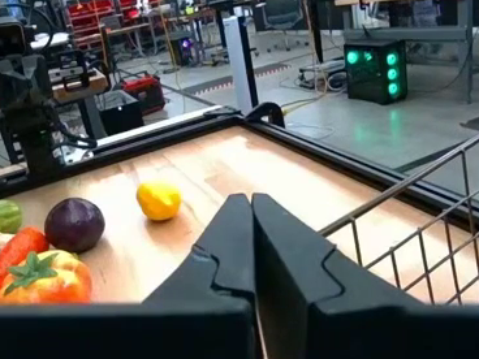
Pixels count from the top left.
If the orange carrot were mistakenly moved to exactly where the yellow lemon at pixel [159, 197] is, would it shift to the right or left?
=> right
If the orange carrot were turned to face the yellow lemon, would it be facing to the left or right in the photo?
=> right
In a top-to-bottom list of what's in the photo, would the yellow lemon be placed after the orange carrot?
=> no
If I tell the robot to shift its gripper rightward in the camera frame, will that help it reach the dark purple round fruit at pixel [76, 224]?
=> no
